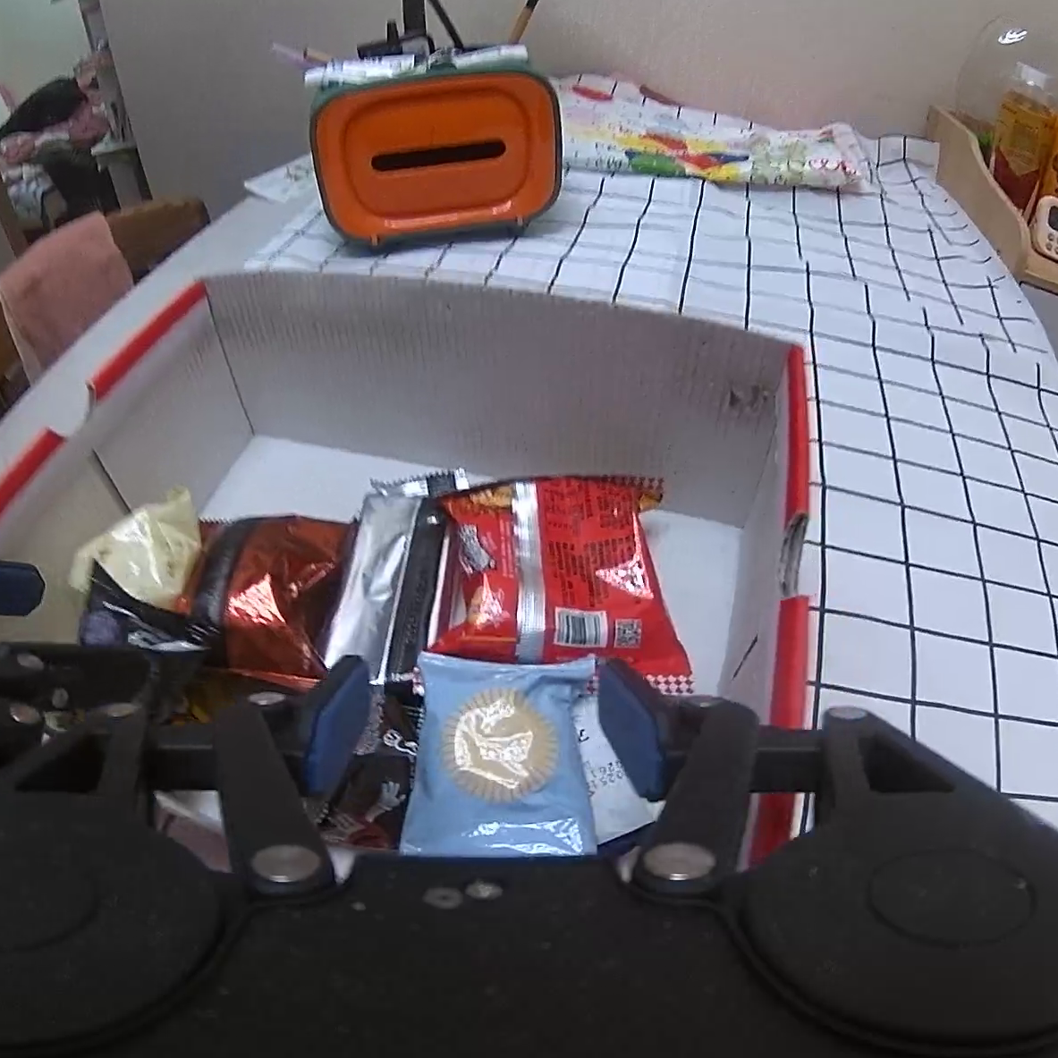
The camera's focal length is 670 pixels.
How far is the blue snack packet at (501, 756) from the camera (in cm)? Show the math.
Real size: about 5.2 cm
Opposite edges: (418, 754), (580, 758)
Size in the image = sqrt((580 - 418)^2 + (758 - 754)^2) = 162 px
Depth = focal length * real size / size in the image = 670 * 5.2 / 162 = 21.5 cm
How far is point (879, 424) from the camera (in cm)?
35.0
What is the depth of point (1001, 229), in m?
0.463
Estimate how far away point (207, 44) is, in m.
0.790
